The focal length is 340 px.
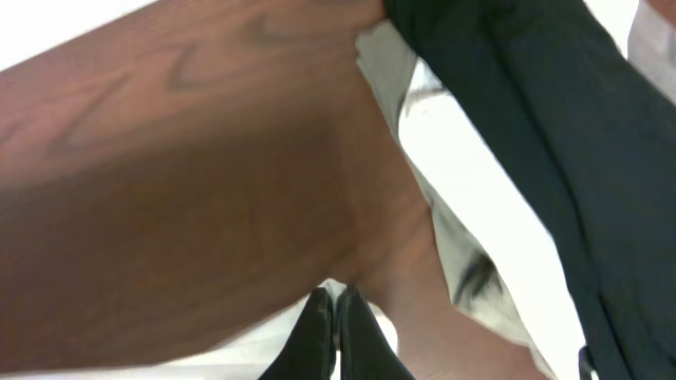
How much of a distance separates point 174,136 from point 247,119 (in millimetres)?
75

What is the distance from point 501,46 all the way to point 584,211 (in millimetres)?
141

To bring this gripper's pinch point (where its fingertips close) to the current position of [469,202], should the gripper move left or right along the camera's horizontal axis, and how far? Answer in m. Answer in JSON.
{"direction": "right", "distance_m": 0.104}

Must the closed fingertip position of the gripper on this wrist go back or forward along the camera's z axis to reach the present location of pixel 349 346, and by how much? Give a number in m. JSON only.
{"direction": "back", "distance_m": 0.030}

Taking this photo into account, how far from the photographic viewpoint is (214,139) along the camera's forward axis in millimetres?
333

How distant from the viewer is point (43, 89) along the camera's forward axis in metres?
0.353

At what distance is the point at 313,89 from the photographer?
330 millimetres

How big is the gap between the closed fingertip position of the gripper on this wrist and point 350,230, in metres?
0.220

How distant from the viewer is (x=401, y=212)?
31.1 cm

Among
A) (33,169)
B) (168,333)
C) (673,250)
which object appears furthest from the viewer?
(33,169)

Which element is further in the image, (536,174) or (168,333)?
(168,333)

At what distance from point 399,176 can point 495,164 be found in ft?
0.268

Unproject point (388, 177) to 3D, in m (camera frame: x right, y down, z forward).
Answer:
(0.049, -0.010, 0.315)

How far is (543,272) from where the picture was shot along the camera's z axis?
0.848 ft

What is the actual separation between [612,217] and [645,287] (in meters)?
0.054

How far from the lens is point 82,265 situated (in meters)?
0.331

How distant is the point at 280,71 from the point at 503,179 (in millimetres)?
224

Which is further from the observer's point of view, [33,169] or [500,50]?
[33,169]

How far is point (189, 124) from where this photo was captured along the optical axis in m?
0.336

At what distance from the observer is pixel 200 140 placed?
13.15 inches

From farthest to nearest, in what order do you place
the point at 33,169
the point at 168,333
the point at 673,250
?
the point at 33,169
the point at 168,333
the point at 673,250

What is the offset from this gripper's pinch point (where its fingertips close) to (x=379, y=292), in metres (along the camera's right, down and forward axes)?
(0.040, 0.059, 0.211)

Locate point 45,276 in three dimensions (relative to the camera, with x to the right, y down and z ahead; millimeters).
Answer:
(-284, 86, 333)

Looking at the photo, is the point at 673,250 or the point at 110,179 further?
the point at 110,179

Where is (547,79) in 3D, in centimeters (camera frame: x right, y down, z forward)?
(16.0, -8.2, 25.6)

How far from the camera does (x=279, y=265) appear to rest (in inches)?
12.44

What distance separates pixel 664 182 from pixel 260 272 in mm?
335
